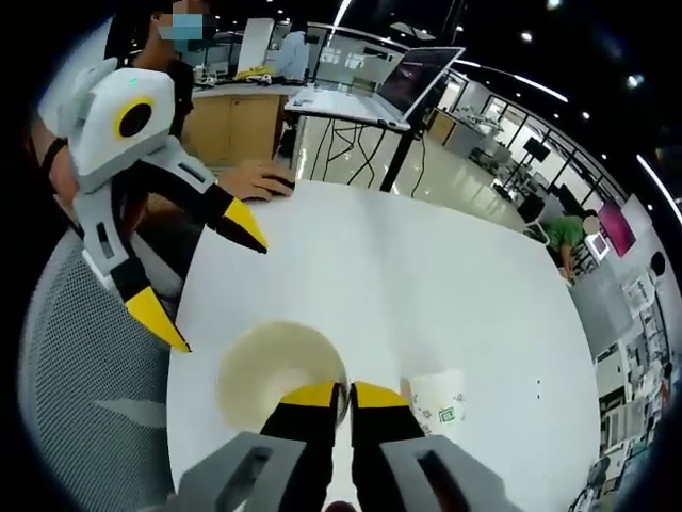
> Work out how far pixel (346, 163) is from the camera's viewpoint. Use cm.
206.7cm.
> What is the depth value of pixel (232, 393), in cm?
10.5cm.
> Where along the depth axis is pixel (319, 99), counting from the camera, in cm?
43.3cm.
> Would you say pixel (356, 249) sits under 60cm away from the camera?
Yes.
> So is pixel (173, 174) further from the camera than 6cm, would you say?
Yes.
